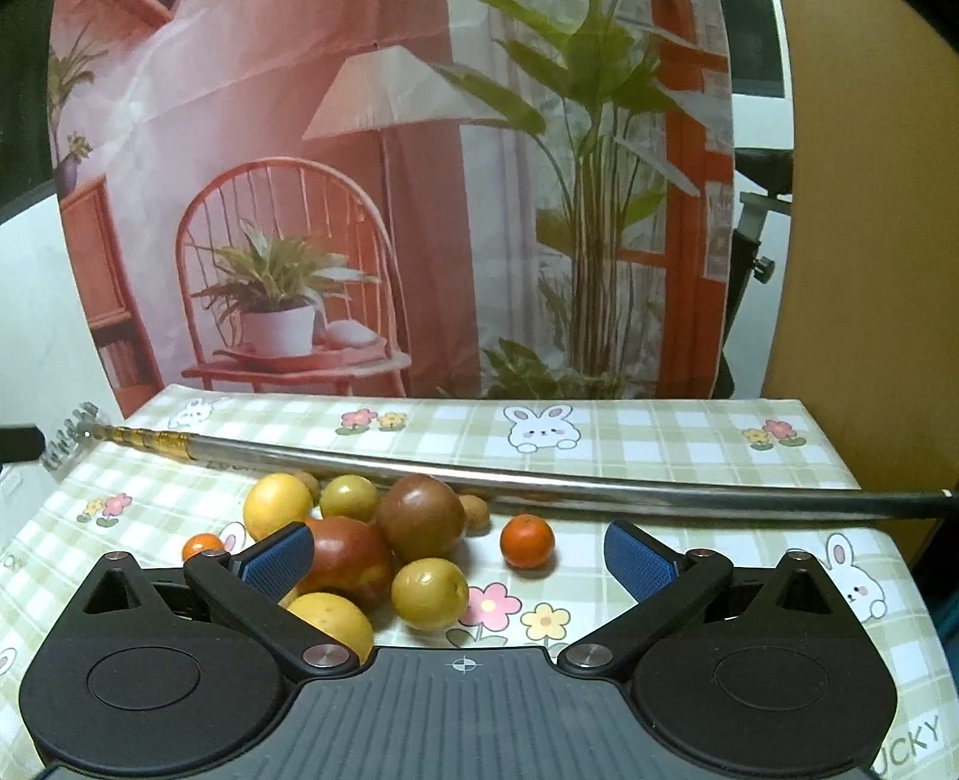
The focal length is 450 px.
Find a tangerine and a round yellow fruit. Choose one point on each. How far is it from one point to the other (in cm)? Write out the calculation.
Tangerine: pixel (527, 540), depth ≈ 31.9 cm
Round yellow fruit: pixel (277, 502), depth ≈ 34.8 cm
Gap across the image ≈ 20.2 cm
Depth gap = 34.8 - 31.9 = 2.9 cm
Distance = sqrt(gap across the image^2 + depth gap^2) = sqrt(20.2^2 + 2.9^2) = 20.4 cm
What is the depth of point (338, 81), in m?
0.518
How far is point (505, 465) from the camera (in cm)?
44.0
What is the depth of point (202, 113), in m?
0.539
